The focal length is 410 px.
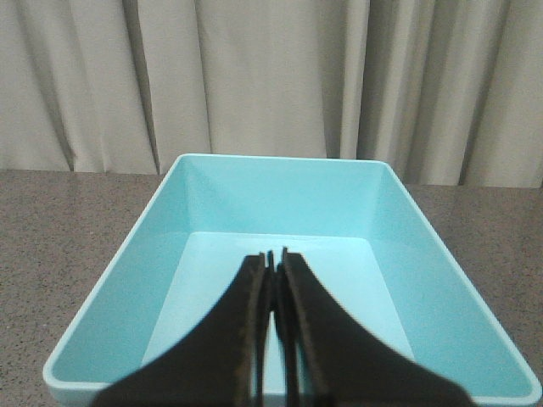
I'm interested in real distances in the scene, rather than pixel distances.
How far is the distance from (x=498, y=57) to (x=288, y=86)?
32.6cm

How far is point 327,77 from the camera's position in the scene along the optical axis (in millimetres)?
642

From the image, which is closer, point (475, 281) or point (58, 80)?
point (475, 281)

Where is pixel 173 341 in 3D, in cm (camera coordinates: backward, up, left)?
(-35.0, -13.1, 8.2)

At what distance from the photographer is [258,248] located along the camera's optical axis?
1.599 ft

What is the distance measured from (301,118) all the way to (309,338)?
1.949ft

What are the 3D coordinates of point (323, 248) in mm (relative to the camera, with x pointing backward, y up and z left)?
(-495, -75, -61)

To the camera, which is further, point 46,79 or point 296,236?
point 46,79

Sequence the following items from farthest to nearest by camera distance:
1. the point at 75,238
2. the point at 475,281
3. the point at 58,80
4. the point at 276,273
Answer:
the point at 58,80 > the point at 75,238 > the point at 475,281 > the point at 276,273

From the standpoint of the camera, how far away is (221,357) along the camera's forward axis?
0.07 m

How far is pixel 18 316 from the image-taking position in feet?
1.24

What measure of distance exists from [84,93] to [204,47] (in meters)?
0.20

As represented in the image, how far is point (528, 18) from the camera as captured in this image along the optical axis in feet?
1.98

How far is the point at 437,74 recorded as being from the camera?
655 mm

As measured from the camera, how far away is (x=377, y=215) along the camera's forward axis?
1.595ft

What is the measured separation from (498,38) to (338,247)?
0.42 meters

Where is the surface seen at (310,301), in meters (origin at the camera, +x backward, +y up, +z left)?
(-0.090, -0.025, -0.008)

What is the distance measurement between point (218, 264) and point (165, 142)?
0.924 ft

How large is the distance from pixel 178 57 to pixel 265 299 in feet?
1.82

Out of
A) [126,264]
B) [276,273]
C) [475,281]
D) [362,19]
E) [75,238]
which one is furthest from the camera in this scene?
[362,19]

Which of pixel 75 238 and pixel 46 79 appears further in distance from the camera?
pixel 46 79

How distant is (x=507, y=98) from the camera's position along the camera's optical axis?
0.65 metres

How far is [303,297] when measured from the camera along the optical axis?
0.09 m
